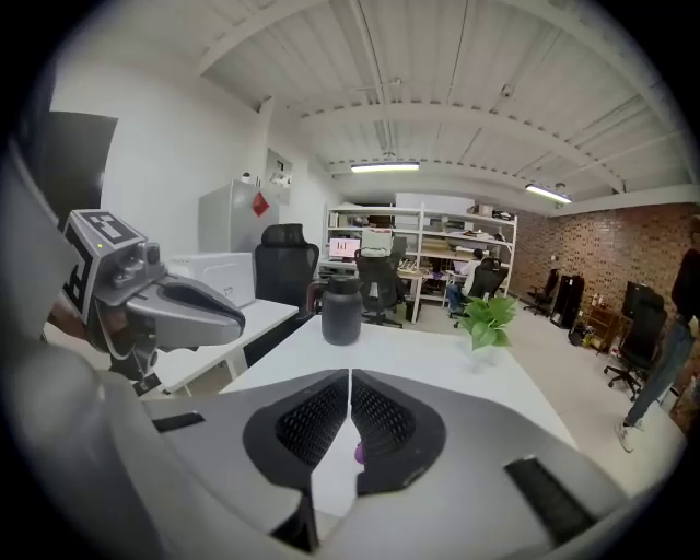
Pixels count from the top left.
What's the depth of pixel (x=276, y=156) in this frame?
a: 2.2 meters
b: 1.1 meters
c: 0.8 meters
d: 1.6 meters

d

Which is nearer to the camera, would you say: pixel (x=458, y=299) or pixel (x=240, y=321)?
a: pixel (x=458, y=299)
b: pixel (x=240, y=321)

b

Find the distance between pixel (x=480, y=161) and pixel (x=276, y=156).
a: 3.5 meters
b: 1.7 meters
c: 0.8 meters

a

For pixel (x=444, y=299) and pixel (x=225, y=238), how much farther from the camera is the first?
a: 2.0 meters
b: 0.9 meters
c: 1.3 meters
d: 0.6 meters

a

